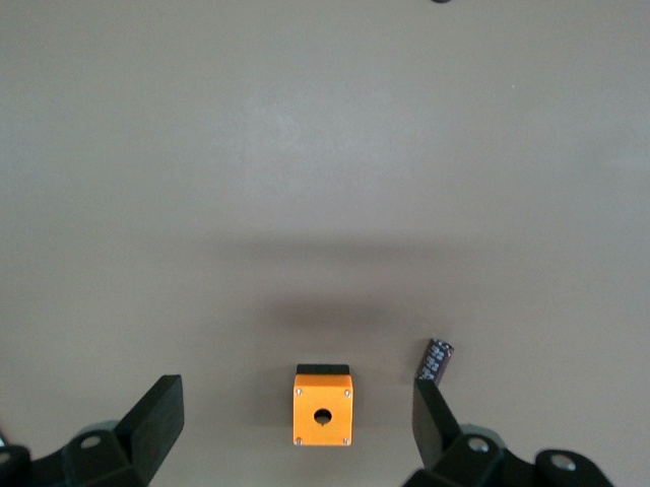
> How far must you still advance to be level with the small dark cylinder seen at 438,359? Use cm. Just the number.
32.8
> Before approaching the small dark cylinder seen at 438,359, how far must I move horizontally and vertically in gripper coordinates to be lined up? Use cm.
15.7 to the right, 12.7 down
